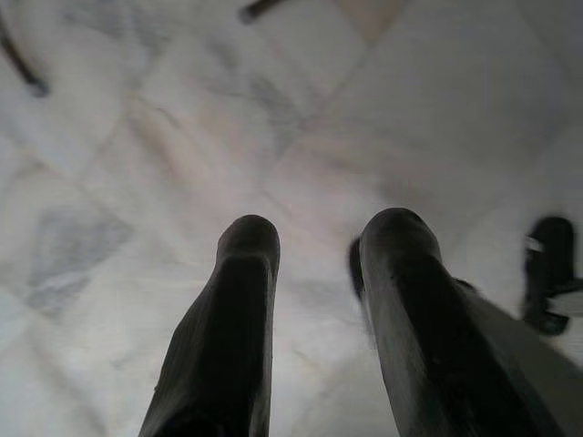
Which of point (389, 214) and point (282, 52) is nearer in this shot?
point (389, 214)

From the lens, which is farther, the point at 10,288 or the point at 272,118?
the point at 10,288

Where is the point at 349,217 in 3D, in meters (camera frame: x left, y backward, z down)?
(-0.088, -0.609, 0.002)

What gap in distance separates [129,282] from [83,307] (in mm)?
103

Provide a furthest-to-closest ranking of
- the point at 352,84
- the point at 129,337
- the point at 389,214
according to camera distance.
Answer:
1. the point at 129,337
2. the point at 352,84
3. the point at 389,214

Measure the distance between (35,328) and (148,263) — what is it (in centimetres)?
25.9

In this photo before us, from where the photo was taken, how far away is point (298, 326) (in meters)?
0.628

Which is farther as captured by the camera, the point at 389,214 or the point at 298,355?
the point at 298,355

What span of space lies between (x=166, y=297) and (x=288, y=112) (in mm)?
378

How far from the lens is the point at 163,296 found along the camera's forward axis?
2.122 feet

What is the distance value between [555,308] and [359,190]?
35.9 centimetres

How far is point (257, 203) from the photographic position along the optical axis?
0.620 meters

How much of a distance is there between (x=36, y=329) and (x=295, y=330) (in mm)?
478

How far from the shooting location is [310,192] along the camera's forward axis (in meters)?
0.611

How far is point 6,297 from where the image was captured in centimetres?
68.0

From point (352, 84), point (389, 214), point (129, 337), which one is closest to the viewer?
point (389, 214)

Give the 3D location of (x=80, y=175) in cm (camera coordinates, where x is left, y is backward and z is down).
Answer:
(37.5, -64.7, -7.1)

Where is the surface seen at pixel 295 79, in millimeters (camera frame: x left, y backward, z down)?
(-1, -601, -220)

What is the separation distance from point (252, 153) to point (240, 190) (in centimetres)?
6.5

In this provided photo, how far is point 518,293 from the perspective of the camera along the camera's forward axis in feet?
1.959

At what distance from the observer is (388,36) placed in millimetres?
588

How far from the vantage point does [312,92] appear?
600 millimetres

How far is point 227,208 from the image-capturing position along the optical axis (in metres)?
0.625
